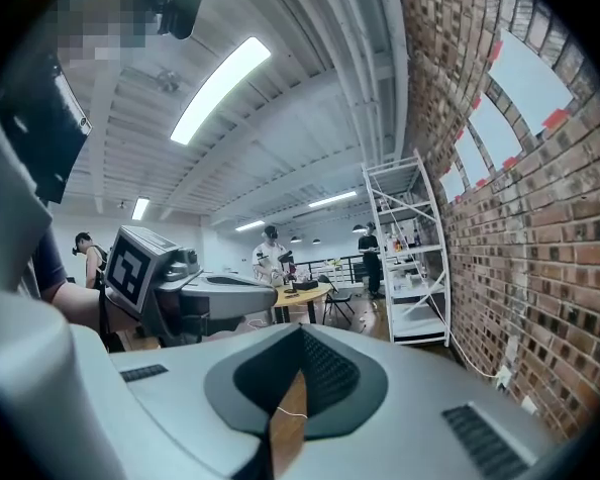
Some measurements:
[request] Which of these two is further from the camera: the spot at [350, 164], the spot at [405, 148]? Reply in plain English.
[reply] The spot at [350, 164] is further away.
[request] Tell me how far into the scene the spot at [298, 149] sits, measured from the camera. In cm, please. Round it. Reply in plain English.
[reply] It's roughly 239 centimetres from the lens.
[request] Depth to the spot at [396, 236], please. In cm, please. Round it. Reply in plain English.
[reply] I'd say 133 centimetres.
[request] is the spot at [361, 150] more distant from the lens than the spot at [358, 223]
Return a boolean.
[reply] false
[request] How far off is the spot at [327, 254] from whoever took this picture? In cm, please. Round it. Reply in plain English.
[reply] Roughly 414 centimetres.
